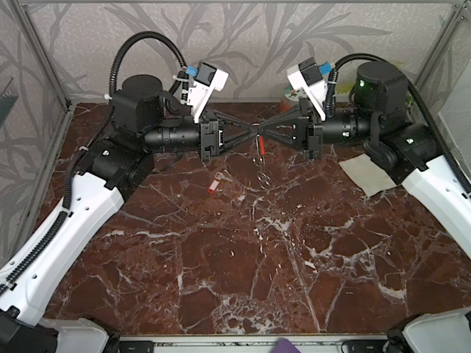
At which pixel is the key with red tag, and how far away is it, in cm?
(219, 177), 105.0 cm
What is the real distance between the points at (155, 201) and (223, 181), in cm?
19.6
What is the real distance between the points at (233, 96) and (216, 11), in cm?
32.7
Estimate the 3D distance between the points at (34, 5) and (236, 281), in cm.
90.5
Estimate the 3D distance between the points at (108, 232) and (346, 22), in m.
0.886
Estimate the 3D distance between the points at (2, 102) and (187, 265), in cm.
54.8
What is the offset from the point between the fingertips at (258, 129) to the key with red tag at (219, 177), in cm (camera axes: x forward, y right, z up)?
43.7, -7.1, -13.4
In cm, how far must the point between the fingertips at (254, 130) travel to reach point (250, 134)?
1.3
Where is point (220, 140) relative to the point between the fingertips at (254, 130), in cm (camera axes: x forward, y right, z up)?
-2.4, -5.8, -1.6
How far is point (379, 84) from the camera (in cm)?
51.3
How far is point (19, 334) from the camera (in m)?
0.382
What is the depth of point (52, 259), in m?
0.427
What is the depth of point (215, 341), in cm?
78.5
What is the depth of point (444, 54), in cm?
109.8
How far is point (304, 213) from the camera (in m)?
0.978
